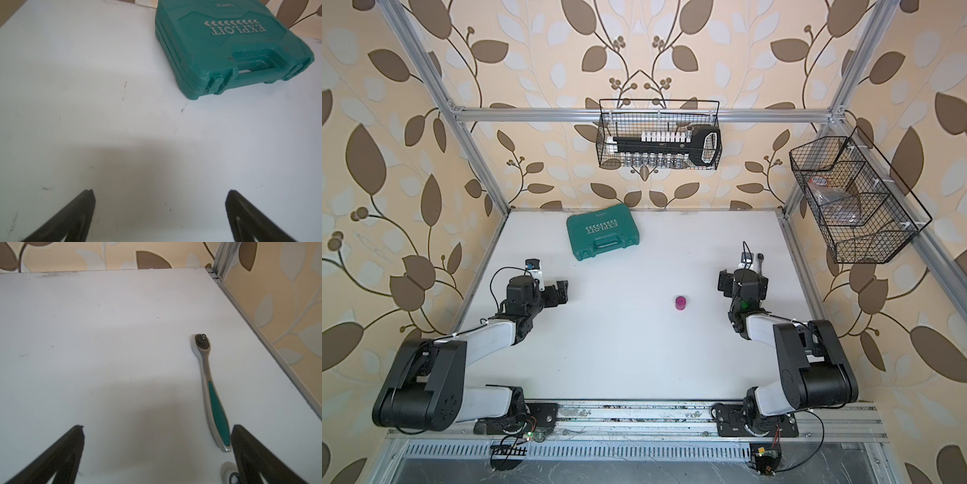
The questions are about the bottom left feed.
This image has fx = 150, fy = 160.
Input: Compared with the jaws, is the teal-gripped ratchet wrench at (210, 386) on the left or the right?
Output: Right.
